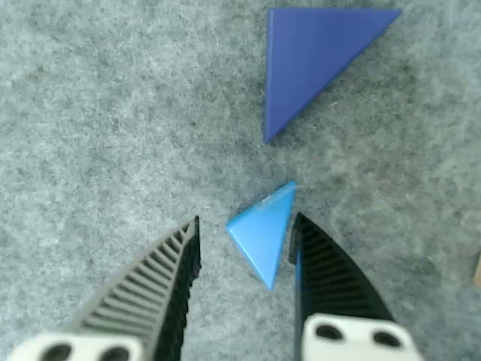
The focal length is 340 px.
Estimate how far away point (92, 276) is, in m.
0.154
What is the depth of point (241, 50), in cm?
13.5
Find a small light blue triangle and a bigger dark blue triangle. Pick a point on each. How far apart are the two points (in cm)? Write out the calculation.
Small light blue triangle: at (263, 229), depth ≈ 14.1 cm
Bigger dark blue triangle: at (308, 56), depth ≈ 12.6 cm
Difference in the image plane ≈ 6.8 cm
Depth difference = 14.1 - 12.6 = 1.5 cm
Distance = √(difference in the image plane² + depth difference²) = √(6.8² + 1.5²) = 7.0 cm
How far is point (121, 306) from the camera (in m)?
0.082
